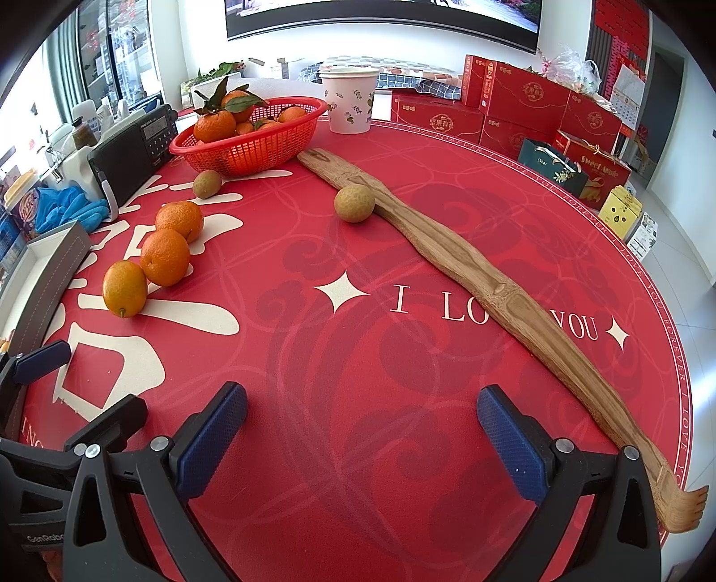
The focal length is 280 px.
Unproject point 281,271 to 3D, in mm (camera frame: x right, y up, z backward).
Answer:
(-46, 21, -158)

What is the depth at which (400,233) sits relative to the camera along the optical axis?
17.8 centimetres

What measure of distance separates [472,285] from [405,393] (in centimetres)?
7.0

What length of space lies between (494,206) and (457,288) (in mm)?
109

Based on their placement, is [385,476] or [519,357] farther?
[519,357]

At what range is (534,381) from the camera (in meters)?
0.12

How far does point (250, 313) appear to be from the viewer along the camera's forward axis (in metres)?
0.14

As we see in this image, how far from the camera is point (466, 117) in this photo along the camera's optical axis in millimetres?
972

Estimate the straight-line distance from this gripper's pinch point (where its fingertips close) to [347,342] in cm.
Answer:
2.1

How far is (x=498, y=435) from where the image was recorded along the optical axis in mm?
86

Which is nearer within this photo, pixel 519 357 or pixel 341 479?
pixel 341 479

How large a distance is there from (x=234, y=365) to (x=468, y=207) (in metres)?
0.20

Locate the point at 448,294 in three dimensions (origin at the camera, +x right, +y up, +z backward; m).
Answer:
(0.049, 0.006, -0.148)

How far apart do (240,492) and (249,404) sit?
4.1 centimetres

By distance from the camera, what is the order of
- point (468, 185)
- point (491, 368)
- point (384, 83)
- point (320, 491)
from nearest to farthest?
point (320, 491)
point (491, 368)
point (468, 185)
point (384, 83)

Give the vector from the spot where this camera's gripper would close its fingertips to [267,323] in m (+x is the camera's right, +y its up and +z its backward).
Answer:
(-0.049, 0.028, -0.007)

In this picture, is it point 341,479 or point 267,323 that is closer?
point 341,479

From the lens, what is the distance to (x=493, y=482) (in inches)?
3.55

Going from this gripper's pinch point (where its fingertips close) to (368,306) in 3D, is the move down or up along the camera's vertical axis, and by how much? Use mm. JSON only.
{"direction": "up", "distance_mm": 36}

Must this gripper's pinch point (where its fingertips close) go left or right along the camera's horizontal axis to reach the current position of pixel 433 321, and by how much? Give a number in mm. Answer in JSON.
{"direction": "right", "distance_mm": 36}

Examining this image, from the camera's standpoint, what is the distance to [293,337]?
132 millimetres

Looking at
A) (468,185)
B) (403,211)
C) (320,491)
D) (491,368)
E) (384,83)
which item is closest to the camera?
(320,491)

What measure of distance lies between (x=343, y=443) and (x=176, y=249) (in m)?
0.14

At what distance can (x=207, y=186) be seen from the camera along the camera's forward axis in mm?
200

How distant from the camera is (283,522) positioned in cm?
8.2

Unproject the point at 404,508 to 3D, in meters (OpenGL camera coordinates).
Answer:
(0.017, -0.080, -0.087)

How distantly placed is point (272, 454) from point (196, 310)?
0.09 metres
